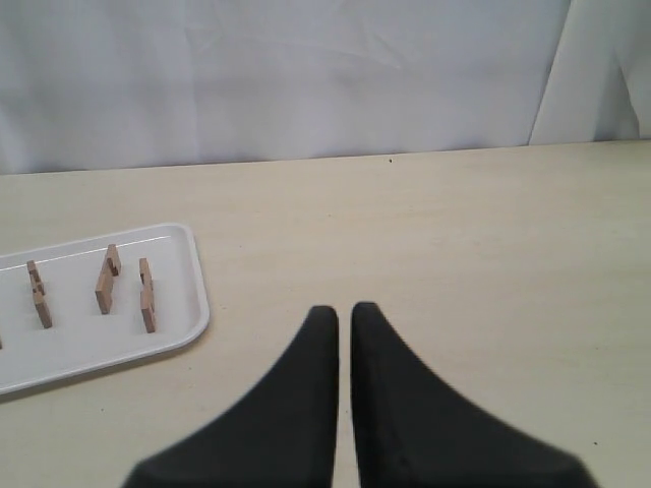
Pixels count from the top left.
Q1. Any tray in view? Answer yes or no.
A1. Yes

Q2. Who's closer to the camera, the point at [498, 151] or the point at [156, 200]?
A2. The point at [156, 200]

